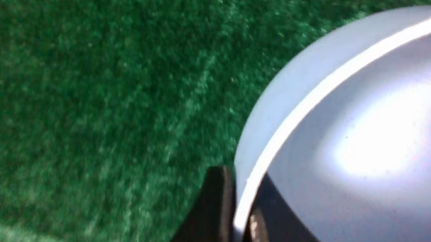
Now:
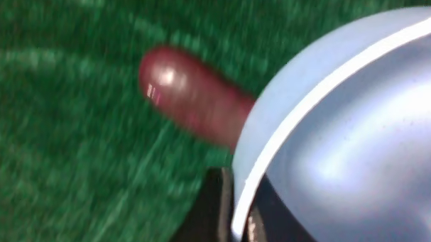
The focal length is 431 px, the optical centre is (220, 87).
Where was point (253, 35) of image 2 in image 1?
out of view
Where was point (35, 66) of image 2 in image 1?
out of view
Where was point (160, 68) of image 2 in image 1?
out of view
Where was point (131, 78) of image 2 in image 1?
out of view
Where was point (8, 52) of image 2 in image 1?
out of view
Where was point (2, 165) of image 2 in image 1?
out of view
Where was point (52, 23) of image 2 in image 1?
out of view
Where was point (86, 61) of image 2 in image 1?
out of view
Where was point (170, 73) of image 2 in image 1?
out of view
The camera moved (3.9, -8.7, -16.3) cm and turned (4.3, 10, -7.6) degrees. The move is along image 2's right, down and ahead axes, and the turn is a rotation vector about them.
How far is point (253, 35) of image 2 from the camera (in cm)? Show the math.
Match in image 1: out of view, so can't triangulate
Estimated depth: about 30.3 cm
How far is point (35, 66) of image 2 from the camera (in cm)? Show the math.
Match in image 1: out of view, so can't triangulate
Estimated depth: about 29.4 cm
